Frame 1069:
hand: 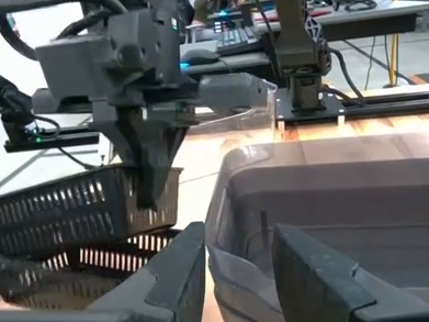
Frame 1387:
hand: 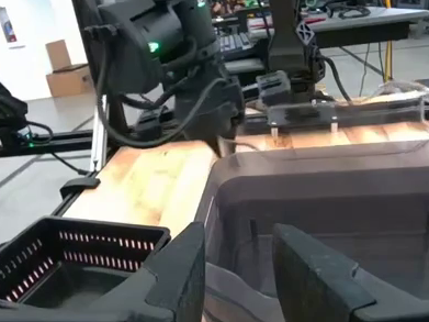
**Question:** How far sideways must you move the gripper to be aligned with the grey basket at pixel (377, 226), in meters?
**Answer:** 0.125 m right.

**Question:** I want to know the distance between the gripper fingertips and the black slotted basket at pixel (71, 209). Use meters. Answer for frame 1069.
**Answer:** 0.207 m.

